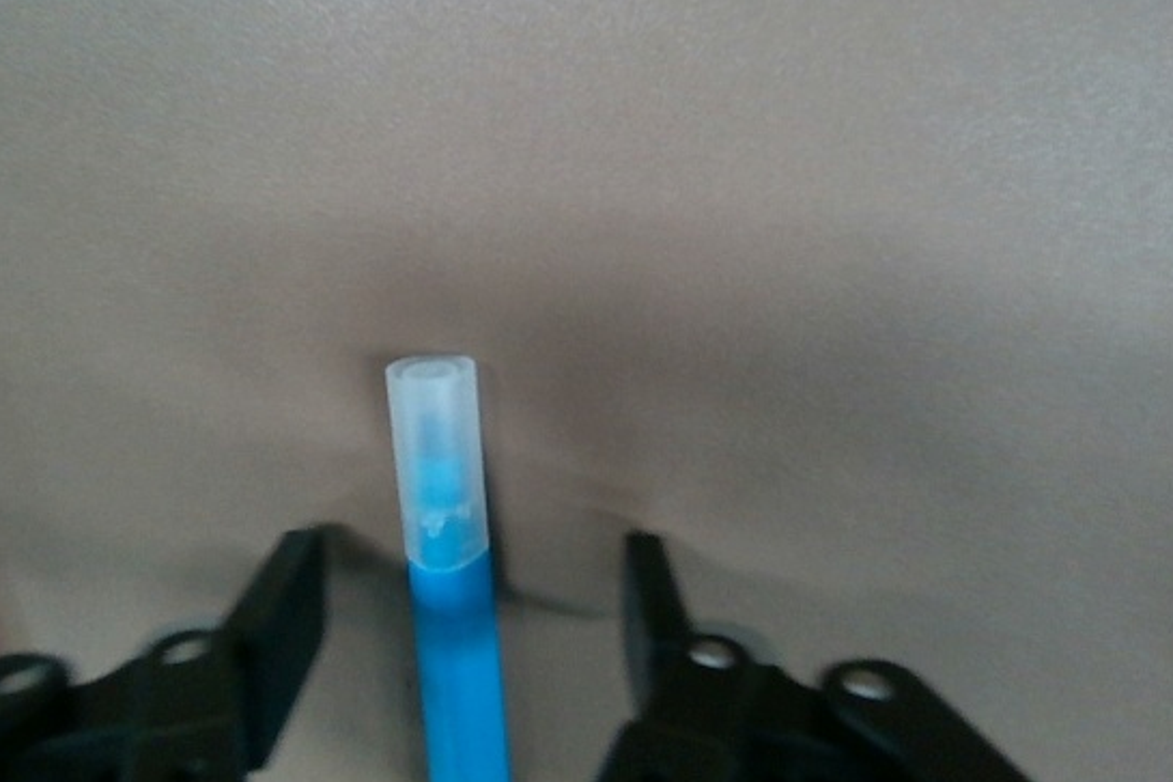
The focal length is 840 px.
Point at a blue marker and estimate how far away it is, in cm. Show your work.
Position in the image: (435, 427)
Opposite edges: (410, 577), (489, 570)
Span in the image = √((489 − 410)² + (577 − 570)²) = 79 px
True span ≈ 1.4 cm
Depth = focal length × true span ÷ span in the image = 840 × 1.4 ÷ 79 = 14.9 cm
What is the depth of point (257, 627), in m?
0.123
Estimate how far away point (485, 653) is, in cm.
15.4
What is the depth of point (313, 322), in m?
0.149
